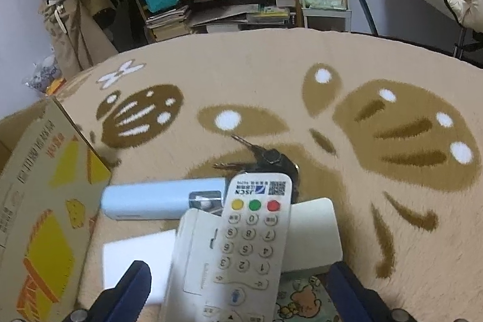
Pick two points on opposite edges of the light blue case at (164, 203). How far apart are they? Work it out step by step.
Real span ≈ 3.0 cm
Edges: (163, 181), (165, 219)
Span in the image = √((165 - 163)² + (219 - 181)²) = 38 px
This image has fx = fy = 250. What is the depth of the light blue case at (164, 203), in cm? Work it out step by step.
Distance = focal length · real span / span in the image = 250 · 3.0 / 38 = 19.7 cm
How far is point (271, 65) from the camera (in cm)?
29.4
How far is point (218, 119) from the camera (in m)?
0.253
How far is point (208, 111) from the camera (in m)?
0.262
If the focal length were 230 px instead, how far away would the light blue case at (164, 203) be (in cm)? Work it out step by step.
Distance = focal length · real span / span in the image = 230 · 3.0 / 38 = 18.2 cm
